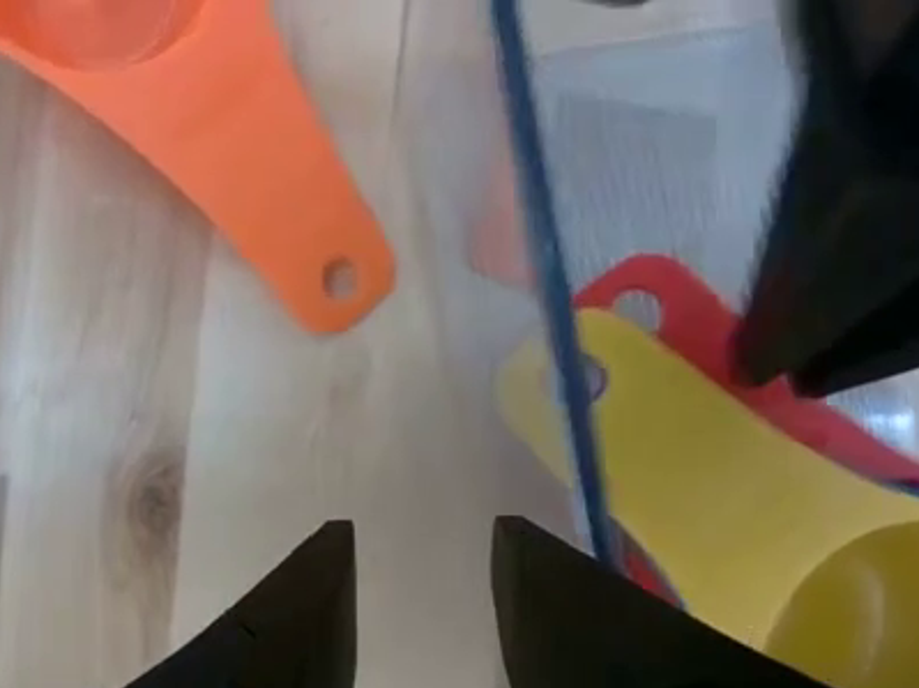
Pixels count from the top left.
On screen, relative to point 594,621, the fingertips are higher.
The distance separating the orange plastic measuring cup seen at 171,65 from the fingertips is 12.0 cm.
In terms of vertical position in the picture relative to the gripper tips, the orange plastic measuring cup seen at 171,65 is further up.
